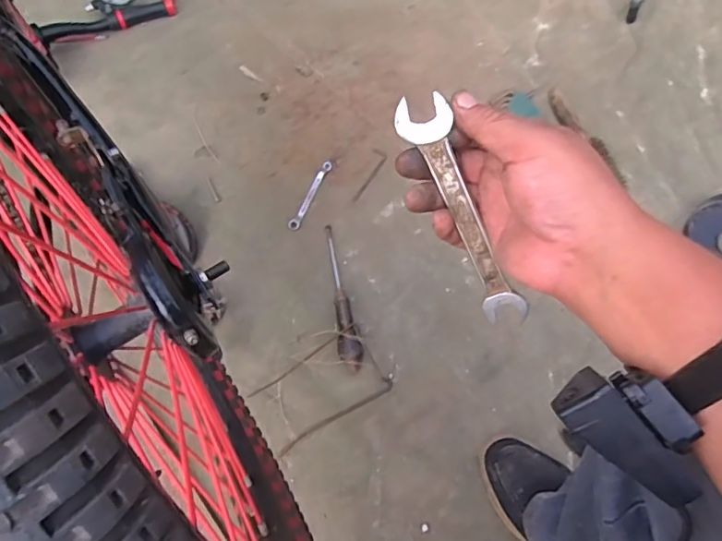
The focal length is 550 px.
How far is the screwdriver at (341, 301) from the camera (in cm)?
82.6
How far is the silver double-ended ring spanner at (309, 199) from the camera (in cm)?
89.6
